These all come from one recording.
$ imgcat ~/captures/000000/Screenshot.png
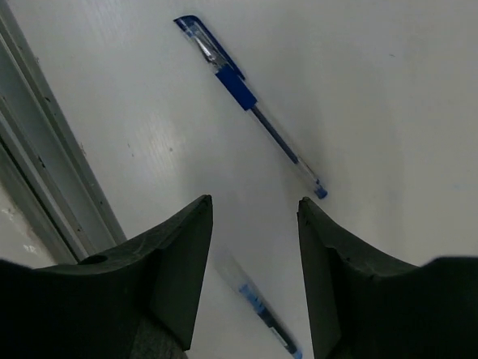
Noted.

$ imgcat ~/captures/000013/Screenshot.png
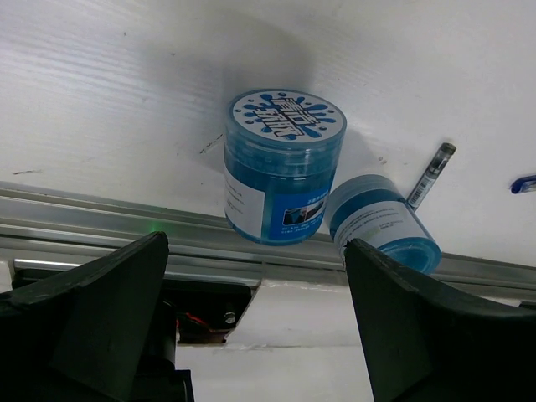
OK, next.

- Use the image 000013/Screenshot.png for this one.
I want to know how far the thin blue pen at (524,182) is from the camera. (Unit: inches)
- 11.4 inches.
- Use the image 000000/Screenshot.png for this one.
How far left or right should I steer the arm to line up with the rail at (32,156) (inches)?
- Left by 6.2 inches.
